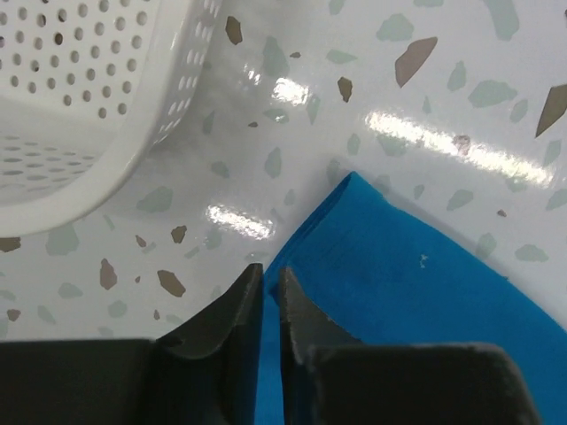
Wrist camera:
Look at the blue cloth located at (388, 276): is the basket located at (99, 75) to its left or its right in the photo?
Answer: left
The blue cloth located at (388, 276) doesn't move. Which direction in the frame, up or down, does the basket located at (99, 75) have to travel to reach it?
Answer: down
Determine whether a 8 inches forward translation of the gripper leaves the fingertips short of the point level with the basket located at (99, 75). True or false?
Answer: false
